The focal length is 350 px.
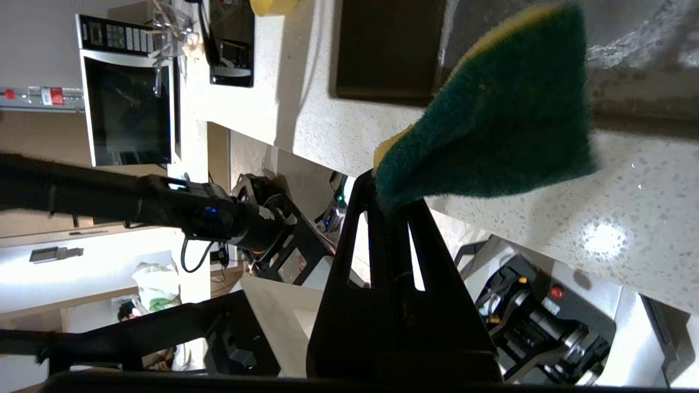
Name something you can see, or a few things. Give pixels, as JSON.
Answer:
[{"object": "sponge", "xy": [491, 119]}]

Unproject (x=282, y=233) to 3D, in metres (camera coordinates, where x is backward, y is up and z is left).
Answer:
(-0.663, -0.068, 0.126)

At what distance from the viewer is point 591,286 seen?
76.9cm

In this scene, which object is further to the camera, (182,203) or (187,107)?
(187,107)

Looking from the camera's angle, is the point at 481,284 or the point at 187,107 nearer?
the point at 481,284

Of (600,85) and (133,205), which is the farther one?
(133,205)

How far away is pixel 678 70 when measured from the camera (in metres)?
0.353

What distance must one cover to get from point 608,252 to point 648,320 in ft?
2.196

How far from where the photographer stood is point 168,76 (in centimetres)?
126.1

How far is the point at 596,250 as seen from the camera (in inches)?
9.66

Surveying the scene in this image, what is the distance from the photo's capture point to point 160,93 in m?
1.279

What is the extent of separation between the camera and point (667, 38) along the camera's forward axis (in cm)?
35.7

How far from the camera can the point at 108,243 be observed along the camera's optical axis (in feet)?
9.665

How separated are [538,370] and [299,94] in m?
0.849

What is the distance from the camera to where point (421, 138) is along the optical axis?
0.311 feet

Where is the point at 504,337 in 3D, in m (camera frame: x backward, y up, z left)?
(-0.925, -0.372, -0.413)

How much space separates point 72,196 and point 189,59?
0.806 meters

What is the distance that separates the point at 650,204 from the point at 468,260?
34.72 inches
